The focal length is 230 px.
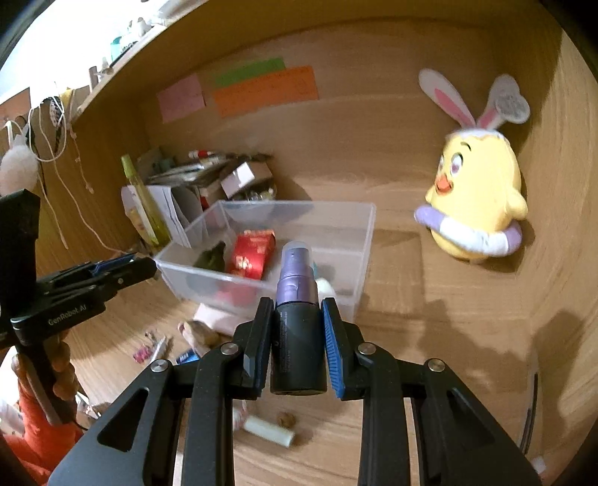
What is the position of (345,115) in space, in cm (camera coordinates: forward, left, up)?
(32.9, -8.4, 21.9)

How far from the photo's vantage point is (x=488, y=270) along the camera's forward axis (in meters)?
0.237

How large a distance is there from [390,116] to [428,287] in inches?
10.45

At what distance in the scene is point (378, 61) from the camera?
250 millimetres

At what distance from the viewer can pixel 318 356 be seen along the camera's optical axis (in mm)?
93

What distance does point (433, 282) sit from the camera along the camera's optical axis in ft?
0.826

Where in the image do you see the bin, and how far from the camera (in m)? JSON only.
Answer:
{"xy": [367, 239], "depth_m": 0.229}

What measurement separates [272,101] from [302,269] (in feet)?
1.180

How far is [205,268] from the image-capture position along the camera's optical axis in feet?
1.024

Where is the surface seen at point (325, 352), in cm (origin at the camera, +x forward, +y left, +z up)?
(9.7, -1.4, -4.8)

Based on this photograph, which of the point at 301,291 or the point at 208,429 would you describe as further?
the point at 301,291

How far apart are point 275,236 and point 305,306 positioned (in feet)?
0.908

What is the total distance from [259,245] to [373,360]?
0.281 meters

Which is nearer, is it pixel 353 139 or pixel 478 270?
pixel 478 270

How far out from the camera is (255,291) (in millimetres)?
212

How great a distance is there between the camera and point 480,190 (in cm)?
18.9

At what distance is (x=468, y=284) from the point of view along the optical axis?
231 mm

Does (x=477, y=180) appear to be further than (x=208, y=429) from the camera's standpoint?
Yes
